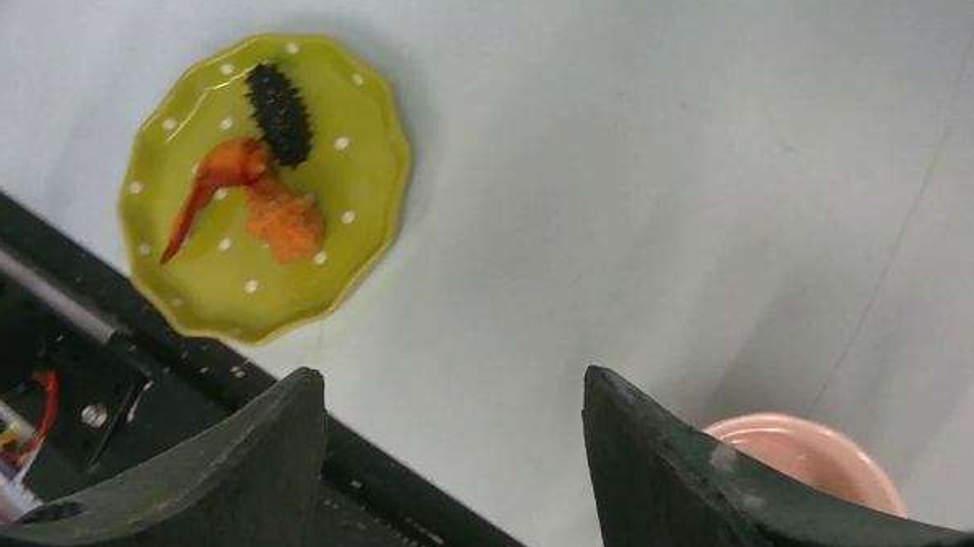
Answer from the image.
**left or right of the jaws: the glossy lime plate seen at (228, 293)**
left

**Measured only along the gripper's pointing direction, how far away from the fingertips is the glossy lime plate?**
~19.4 cm

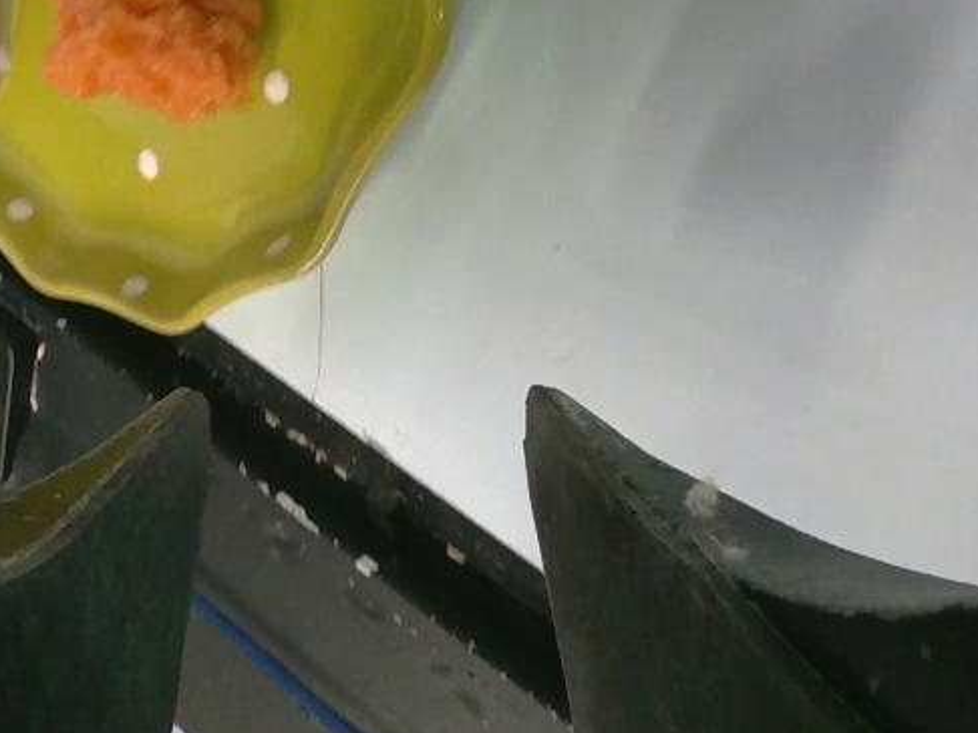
**left or right of the jaws: the glossy lime plate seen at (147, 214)**
left

**Measured only along the gripper's pointing direction, how far away from the fingertips is the glossy lime plate?**
~8.1 cm

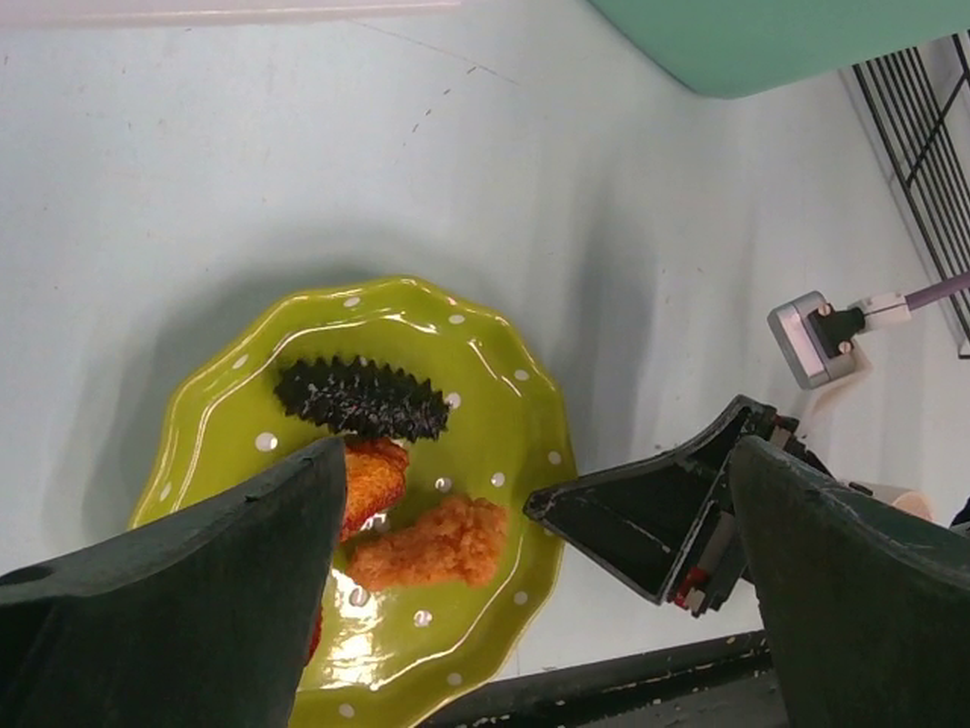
**left or right of the jaws: the plate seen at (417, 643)**
left

**Measured only along the gripper's pointing direction, how far away from the fingertips is the plate?**
~1.4 cm

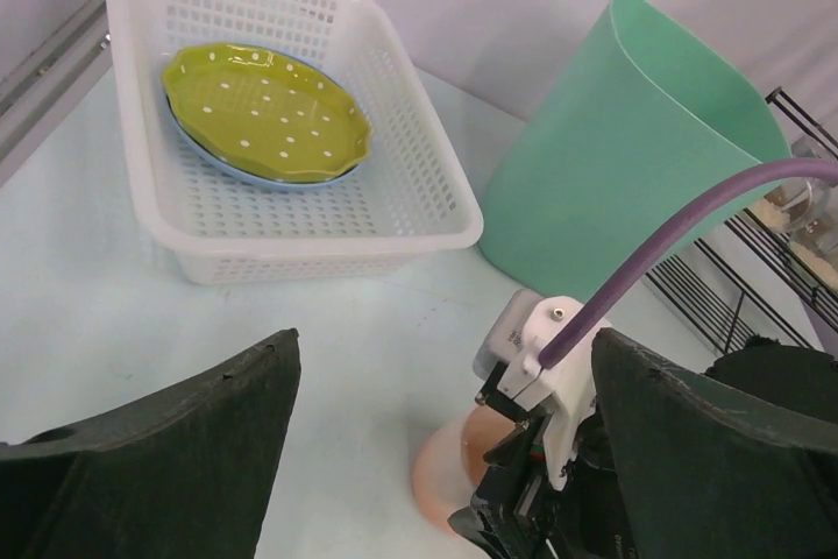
**left or right of the jaws: the white basket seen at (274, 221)**
left

**Measured only along the gripper's pointing direction, how far away from the fingertips is the white basket?**
~25.5 cm

